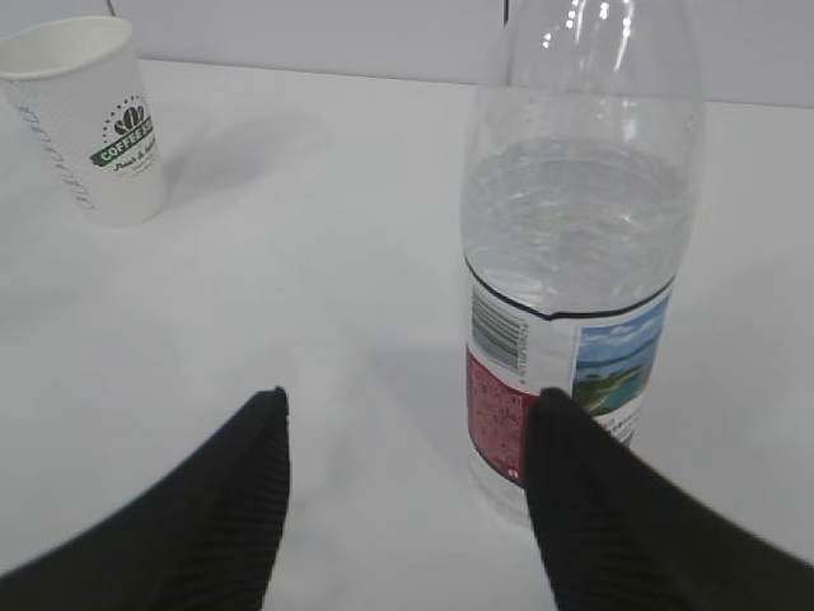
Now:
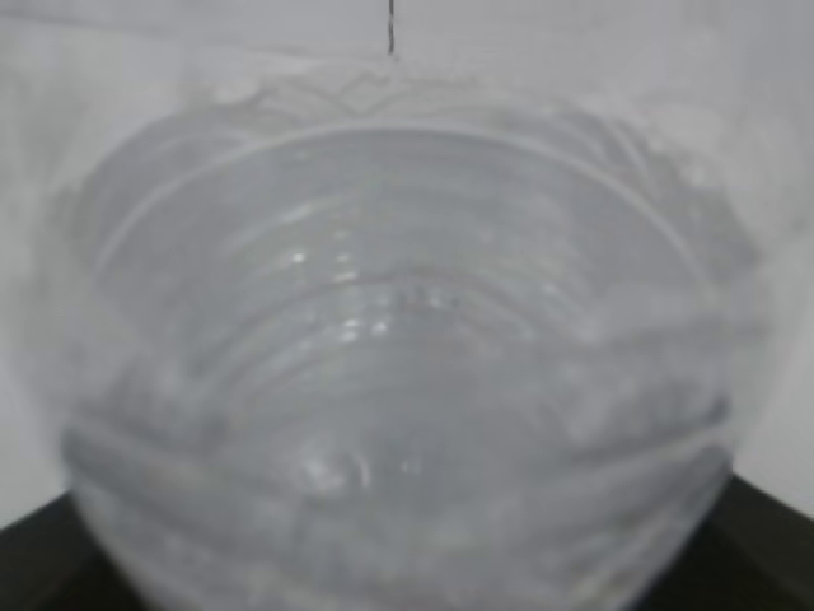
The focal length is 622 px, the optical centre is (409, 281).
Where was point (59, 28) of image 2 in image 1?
[262, 70]
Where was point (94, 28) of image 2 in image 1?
[288, 69]
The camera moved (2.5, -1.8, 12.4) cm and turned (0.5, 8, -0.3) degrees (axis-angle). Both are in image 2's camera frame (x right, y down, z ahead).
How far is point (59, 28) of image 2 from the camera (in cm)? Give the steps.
Match in image 1: (262, 70)
Lens distortion: small
With the camera's turn undone = (262, 70) rotated by (-0.5, -8, 0.3) degrees = (168, 66)
Shift in x = 168 − 59 = 109 px
Pixels from centre = 168 − 409 = -241 px
Depth = (focal length × move right − pixels from centre × move ahead) / shift = (622 × 2.5 − (-241) × 12.4) / 109 = (1555 − (-2988.4)) / 109 = 4543.4 / 109 = 41.7 cm
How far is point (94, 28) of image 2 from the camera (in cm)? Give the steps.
Match in image 1: (288, 69)
Lens distortion: small
With the camera's turn undone = (288, 69) rotated by (-0.5, -8, 0.3) degrees = (196, 66)
Shift in x = 196 − 94 = 102 px
Pixels from centre = 196 − 409 = -213 px
Depth = (focal length × move right − pixels from centre × move ahead) / shift = (622 × 2.5 − (-213) × 12.4) / 102 = (1555 − (-2641.2)) / 102 = 4196.2 / 102 = 41.1 cm
